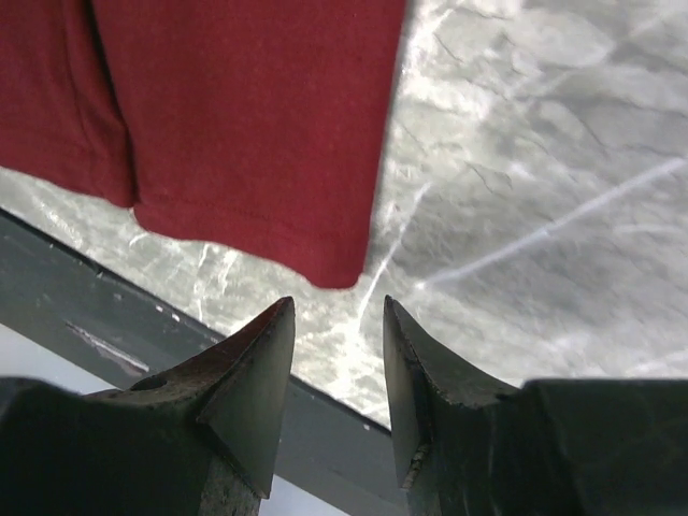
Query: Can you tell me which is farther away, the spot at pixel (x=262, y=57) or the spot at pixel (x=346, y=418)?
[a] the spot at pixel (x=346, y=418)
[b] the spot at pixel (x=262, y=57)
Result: a
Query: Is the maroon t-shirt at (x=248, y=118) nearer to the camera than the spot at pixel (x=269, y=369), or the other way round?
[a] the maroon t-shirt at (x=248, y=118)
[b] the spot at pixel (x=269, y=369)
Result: b
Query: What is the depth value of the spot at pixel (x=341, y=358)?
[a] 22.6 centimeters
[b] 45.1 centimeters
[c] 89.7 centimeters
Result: a
